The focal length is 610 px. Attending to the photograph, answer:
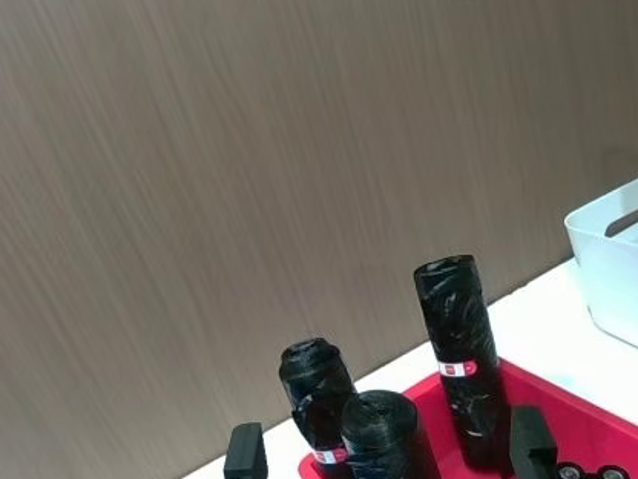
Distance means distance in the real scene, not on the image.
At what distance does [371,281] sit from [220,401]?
0.190 m

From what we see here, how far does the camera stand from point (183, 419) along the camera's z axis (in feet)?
1.886

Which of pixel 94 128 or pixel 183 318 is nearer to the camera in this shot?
pixel 94 128

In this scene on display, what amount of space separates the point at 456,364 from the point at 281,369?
130 millimetres

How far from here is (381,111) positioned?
59.4cm

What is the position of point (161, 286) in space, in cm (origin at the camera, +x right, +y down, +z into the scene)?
(-13.8, 4.1, 54.4)

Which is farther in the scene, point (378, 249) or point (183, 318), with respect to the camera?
point (378, 249)

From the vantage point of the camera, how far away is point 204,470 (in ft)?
1.926

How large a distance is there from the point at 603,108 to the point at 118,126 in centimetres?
54.6

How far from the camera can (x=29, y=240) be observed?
1.635 feet

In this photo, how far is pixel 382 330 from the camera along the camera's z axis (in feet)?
2.108

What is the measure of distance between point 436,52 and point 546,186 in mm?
215

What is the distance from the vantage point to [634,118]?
0.724 metres

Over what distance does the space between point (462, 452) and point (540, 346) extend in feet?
0.589

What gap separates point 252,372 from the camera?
59.3 centimetres

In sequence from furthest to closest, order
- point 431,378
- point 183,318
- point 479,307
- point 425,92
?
1. point 425,92
2. point 183,318
3. point 431,378
4. point 479,307

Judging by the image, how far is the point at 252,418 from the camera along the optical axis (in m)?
0.602

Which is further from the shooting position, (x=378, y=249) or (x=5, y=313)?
(x=378, y=249)

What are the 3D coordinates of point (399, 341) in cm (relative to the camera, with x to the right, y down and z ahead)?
(8.8, 11.1, 65.4)

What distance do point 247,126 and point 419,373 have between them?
0.302 m

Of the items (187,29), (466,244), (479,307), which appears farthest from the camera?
(466,244)

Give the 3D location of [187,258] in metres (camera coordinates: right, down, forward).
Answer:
(-0.116, 0.017, 0.549)

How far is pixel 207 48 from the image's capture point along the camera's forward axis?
0.522m
